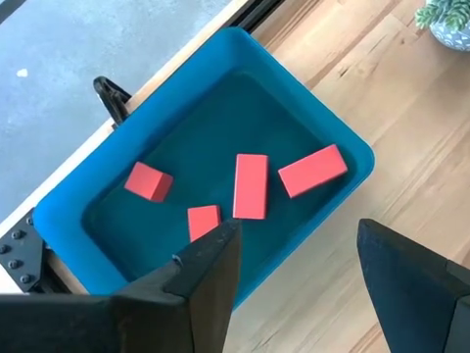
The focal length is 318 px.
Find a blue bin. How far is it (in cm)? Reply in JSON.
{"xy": [295, 85], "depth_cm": 28.4}
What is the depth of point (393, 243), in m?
0.084
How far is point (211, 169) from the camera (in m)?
0.337
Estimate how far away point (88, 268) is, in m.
0.285
